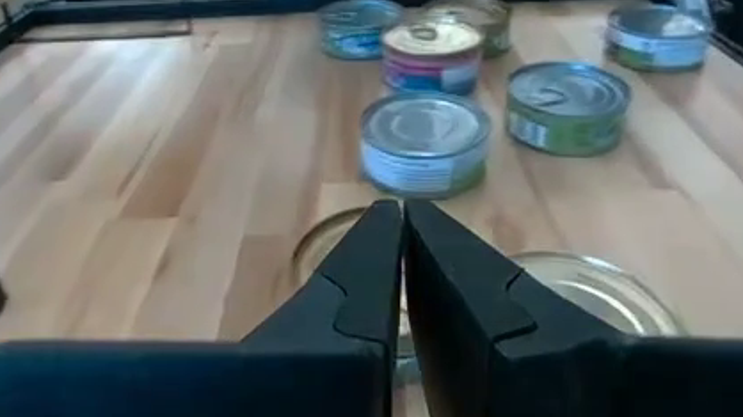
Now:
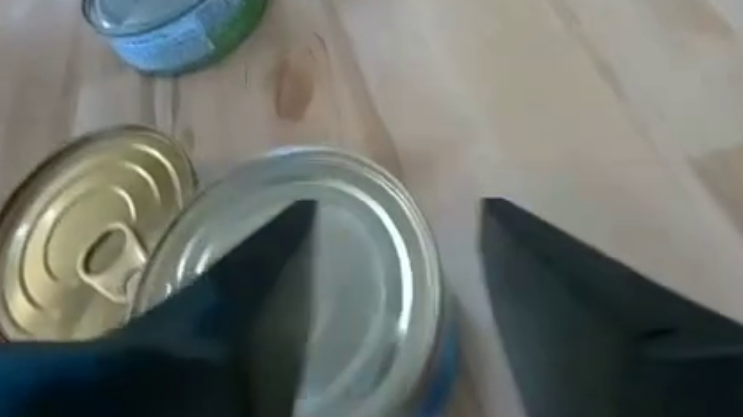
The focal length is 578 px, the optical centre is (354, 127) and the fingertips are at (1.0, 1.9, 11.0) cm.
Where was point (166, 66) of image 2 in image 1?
[403, 188]
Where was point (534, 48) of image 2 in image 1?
[702, 262]
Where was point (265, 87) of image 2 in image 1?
[487, 226]
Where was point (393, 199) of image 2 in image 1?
[635, 303]
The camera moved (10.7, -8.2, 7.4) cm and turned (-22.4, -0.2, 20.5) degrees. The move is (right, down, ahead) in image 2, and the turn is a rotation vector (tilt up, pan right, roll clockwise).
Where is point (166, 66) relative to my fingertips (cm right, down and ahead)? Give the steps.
Same point in image 1: (403, 188)
Lens distortion: small
Without the rotation = (403, 188) rotated by (22.4, 0.2, -20.5) degrees = (384, -61)
Disparity in x = 384 - 166 = 218 px
Pixels from centre = 384 - 354 = 30 px
Depth = (focal length · move right - pixels from centre · move ahead) / disparity = (578 · 10.7 - 30 · 7.4) / 218 = (6184.6 - 222) / 218 = 5962.6 / 218 = 27.4 cm
Right of the camera = (x - centre x) · depth / focal length = (166 - 354) · 27.4 / 578 = -8.9 cm
Down from the camera = (y - centre y) · depth / focal length = (66 - 127) · 27.4 / 578 = -2.9 cm
From the fingertips = (right, down, depth) - fingertips = (-8.9, -2.9, 27.4) - (1.0, 1.9, 11.0) = (-9.9, -4.8, 16.4) cm
Is that point where the fingertips would close? no
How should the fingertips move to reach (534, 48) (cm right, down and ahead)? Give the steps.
Same point in image 1: (702, 262)
Lens distortion: small
Without the rotation = (702, 262) rotated by (22.4, 0.2, -20.5) degrees = (699, -98)
Disparity in x = 699 - 534 = 165 px
Pixels from centre = 699 - 354 = 345 px
Depth = (focal length · move right - pixels from centre · move ahead) / disparity = (578 · 10.7 - 345 · 7.4) / 165 = (6184.6 - 2553) / 165 = 3631.6 / 165 = 22.0 cm
Right of the camera = (x - centre x) · depth / focal length = (534 - 354) · 22.0 / 578 = 6.9 cm
Down from the camera = (y - centre y) · depth / focal length = (48 - 127) · 22.0 / 578 = -3.0 cm
From the fingertips = (right, down, depth) - fingertips = (6.9, -3.0, 22.0) - (1.0, 1.9, 11.0) = (5.9, -4.9, 11.0) cm
Is that point where the fingertips would close? no
